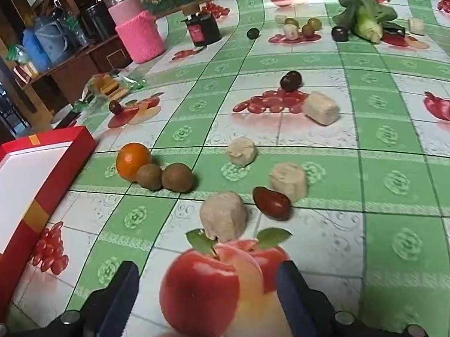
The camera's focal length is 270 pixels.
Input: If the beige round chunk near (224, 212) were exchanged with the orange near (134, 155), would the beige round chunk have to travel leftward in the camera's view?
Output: yes
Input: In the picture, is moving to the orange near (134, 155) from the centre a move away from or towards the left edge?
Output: towards
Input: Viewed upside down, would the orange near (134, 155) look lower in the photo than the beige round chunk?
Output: yes
